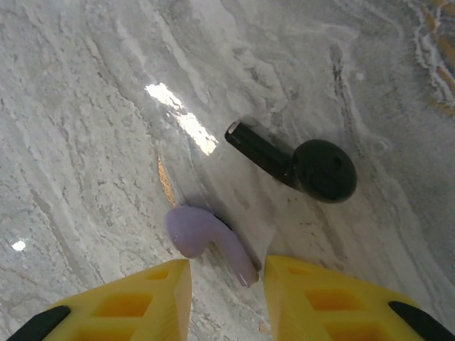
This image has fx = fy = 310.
- In pixel coordinates where y counts downward from the top row, which of the loose lavender earbud at column 204, row 236 or the black earbud at column 319, row 170 has the smaller y value?
- the black earbud
- If this photo were rotated a quarter turn clockwise, would the loose lavender earbud at column 204, row 236 end up above or below the black earbud at column 319, row 170?
- above
- If the image were rotated 180 degrees, which side of the loose lavender earbud at column 204, row 236 would the black earbud at column 319, row 170 be on, left or right?
- left
